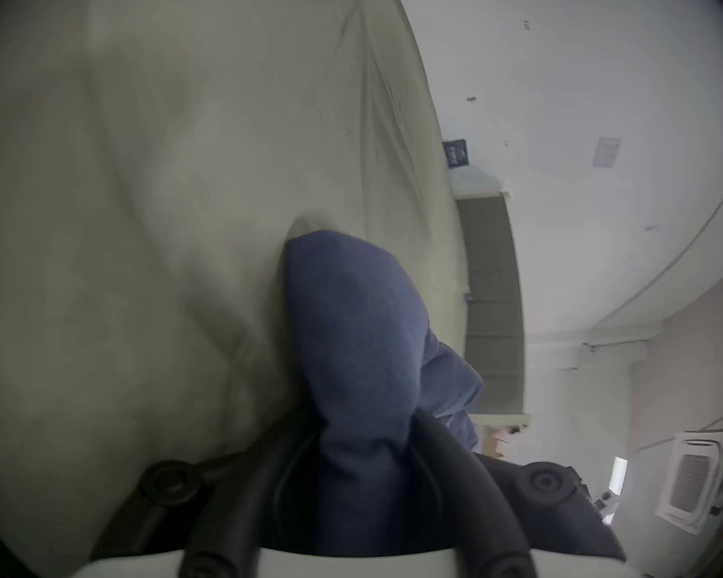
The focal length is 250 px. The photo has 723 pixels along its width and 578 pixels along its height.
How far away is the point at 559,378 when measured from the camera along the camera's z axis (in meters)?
2.338

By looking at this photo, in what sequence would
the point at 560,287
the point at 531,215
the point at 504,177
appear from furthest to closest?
the point at 560,287 → the point at 531,215 → the point at 504,177

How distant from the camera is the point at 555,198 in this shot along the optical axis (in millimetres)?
1201

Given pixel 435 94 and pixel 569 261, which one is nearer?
pixel 435 94

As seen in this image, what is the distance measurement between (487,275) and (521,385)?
517mm

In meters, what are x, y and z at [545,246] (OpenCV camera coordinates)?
(1.502, -0.319, 1.672)

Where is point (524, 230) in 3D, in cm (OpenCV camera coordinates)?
(118.8, -40.9, 155.2)

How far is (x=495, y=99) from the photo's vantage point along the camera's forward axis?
0.767m

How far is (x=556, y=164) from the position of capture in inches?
38.32

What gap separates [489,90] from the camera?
73.4 centimetres

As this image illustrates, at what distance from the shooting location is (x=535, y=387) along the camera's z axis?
7.931ft

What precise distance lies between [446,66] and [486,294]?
0.988 metres

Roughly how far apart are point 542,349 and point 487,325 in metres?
2.366

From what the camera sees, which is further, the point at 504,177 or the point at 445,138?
the point at 504,177

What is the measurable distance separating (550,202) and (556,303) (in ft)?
5.328

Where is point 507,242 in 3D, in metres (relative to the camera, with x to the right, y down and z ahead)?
(0.729, -0.225, 1.101)

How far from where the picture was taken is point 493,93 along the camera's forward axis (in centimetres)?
74.1

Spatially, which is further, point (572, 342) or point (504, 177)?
point (572, 342)

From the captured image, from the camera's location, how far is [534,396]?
2.374 metres

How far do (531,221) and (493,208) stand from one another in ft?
1.731

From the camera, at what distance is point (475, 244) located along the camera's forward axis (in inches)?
45.39

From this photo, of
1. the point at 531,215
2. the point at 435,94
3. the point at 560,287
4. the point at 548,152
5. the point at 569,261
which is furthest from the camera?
the point at 560,287

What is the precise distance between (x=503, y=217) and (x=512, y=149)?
0.365 m
